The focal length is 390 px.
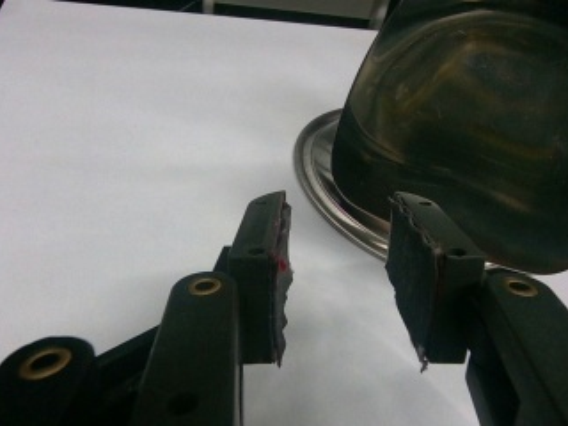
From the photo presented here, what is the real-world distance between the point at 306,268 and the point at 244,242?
0.262 feet

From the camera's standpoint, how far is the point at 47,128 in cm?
19.6

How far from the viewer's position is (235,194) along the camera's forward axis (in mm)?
183

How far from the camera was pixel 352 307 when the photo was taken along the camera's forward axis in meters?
0.147

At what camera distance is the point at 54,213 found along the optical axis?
0.519ft

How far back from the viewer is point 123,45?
0.897 feet

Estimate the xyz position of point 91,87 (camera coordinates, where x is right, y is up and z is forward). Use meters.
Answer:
(-0.111, 0.073, 0.228)

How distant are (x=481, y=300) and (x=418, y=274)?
1.5 centimetres

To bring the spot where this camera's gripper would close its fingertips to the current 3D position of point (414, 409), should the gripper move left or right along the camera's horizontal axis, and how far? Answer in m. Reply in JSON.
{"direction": "right", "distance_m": 0.027}

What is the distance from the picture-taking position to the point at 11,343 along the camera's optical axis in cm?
12.0

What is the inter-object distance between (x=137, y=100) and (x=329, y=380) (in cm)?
18.6

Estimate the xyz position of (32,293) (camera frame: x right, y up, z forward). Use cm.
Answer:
(-8.4, -2.7, 13.3)

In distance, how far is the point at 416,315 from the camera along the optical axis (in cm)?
7.6

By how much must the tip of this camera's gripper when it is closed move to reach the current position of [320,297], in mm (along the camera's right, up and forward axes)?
(-1, -25, 36)

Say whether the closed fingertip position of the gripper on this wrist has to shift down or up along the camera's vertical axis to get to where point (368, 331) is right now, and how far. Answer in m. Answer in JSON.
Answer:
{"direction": "down", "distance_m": 0.036}

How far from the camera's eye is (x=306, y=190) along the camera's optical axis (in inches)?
7.46

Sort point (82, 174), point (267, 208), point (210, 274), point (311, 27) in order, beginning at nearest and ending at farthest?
point (210, 274) < point (267, 208) < point (82, 174) < point (311, 27)

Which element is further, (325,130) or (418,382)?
(325,130)

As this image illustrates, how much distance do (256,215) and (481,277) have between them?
5.1cm

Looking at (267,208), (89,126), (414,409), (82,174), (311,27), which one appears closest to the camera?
(267,208)

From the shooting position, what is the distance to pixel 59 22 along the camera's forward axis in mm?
283

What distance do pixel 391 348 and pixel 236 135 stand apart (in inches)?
5.45

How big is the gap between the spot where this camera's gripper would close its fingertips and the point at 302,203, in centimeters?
7.4

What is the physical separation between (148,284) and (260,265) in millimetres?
81

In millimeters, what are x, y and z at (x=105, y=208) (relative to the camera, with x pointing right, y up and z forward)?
(-74, 2, 164)

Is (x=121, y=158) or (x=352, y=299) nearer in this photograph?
(x=352, y=299)

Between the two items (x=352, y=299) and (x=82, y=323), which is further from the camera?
(x=352, y=299)
